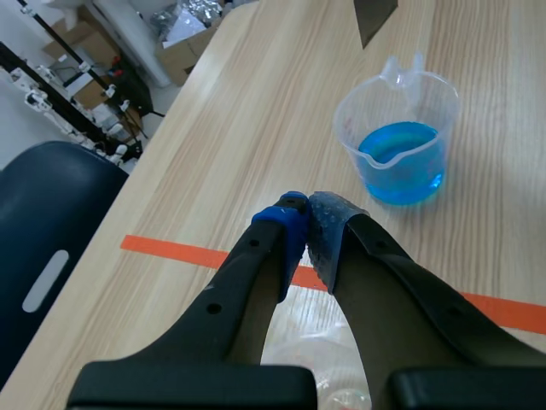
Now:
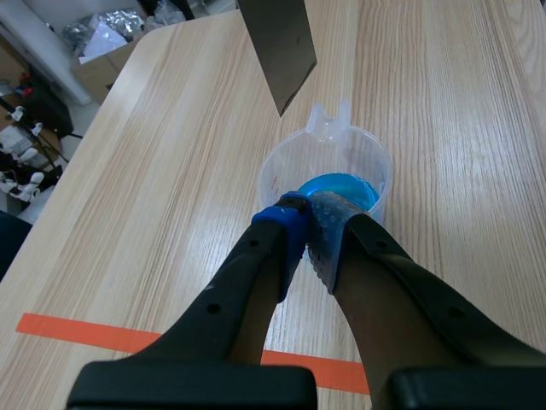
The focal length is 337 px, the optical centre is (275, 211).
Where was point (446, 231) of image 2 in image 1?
[510, 177]
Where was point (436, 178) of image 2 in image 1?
[505, 131]
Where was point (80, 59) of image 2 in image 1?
[164, 44]
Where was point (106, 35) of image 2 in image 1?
[187, 21]
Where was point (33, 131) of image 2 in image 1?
[122, 107]
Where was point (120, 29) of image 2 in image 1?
[200, 15]
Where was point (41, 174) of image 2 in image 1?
[125, 147]
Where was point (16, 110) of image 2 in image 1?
[109, 88]
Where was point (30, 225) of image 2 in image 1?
[127, 175]
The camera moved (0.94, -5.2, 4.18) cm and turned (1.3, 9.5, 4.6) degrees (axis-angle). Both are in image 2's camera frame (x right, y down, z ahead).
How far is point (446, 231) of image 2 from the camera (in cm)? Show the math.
In image 1: (510, 177)
Lens distortion: small
Without the rotation = (510, 177) rotated by (-1.3, -9.5, -4.6) degrees = (432, 173)
Shift in y = 173 - 231 = -58 px
Pixels from centre = 173 - 211 = -38 px
Depth = (focal length × move down - pixels from centre × move ahead) / shift = (337 × (-5.2) - (-38) × 4.18) / (-58) = (-1752.4 - (-158.84)) / (-58) = -1593.56 / (-58) = 27.5 cm
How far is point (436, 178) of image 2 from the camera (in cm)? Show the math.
In image 1: (505, 131)
Lens distortion: small
Without the rotation = (505, 131) rotated by (-1.3, -9.5, -4.6) degrees = (424, 131)
Shift in y = 131 - 178 = -47 px
Pixels from centre = 131 - 211 = -80 px
Depth = (focal length × move down - pixels from centre × move ahead) / shift = (337 × (-5.2) - (-80) × 4.18) / (-47) = (-1752.4 - (-334.4)) / (-47) = -1418 / (-47) = 30.2 cm
